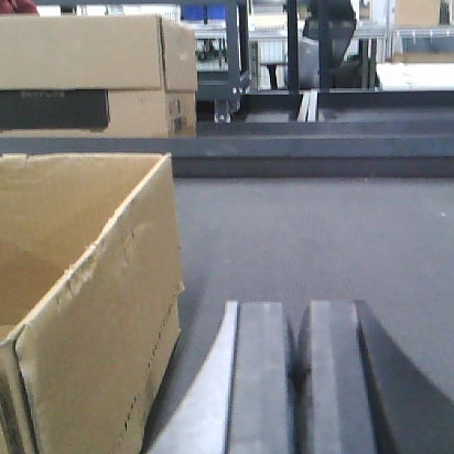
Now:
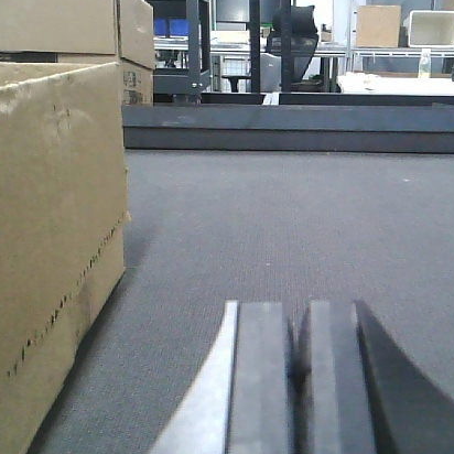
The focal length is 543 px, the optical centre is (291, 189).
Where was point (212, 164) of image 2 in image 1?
[254, 195]
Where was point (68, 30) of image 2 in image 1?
[117, 66]
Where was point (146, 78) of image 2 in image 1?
[189, 102]
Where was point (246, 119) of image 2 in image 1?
[285, 149]
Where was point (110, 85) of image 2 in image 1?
[166, 184]
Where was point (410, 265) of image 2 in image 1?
[445, 325]
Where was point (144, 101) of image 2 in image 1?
[188, 124]
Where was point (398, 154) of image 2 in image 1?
[435, 180]
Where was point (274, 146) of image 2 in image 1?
[314, 172]
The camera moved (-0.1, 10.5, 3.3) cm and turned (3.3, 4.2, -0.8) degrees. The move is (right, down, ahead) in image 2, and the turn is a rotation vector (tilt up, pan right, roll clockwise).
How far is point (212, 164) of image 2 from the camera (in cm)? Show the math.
Match in image 1: (254, 195)
Lens distortion: small
With the camera's turn undone = (254, 195) rotated by (-3.3, -4.2, 0.8) degrees = (213, 226)
Disparity in y = 226 - 164 = 62 px
Pixels from centre = 226 - 189 = 37 px
Depth = (focal length * move down - pixels from centre * move ahead) / disparity = (543 * 10.5 - 37 * 3.3) / 62 = (5701.5 - 122.1) / 62 = 5579.4 / 62 = 90.0 cm
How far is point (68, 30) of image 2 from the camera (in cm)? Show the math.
Match in image 1: (117, 66)
Lens distortion: small
With the camera's turn undone = (117, 66) rotated by (-3.3, -4.2, 0.8) degrees = (76, 93)
Disparity in y = 93 - 30 = 63 px
Pixels from centre = 93 - 189 = -96 px
Depth = (focal length * move down - pixels from centre * move ahead) / disparity = (543 * 10.5 - (-96) * 3.3) / 63 = (5701.5 - (-316.8)) / 63 = 6018.3 / 63 = 95.5 cm
